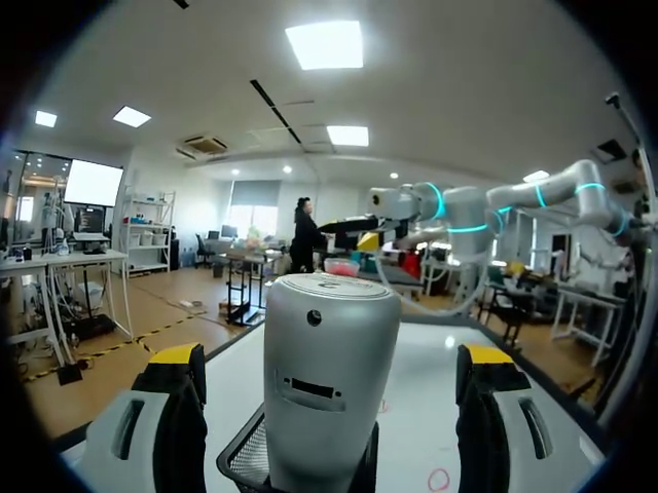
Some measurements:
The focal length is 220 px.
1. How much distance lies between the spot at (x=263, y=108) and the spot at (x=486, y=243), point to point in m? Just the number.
2.95
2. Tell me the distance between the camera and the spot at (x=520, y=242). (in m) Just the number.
3.29
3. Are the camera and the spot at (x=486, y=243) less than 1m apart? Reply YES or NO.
YES
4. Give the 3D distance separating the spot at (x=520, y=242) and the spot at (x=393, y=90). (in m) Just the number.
3.88
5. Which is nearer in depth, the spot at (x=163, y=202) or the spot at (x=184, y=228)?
spot at (x=163, y=202)
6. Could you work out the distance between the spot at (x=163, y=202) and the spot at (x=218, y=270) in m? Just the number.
1.99
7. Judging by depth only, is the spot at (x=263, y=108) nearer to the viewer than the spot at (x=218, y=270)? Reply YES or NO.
YES
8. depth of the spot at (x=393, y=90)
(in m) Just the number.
1.79
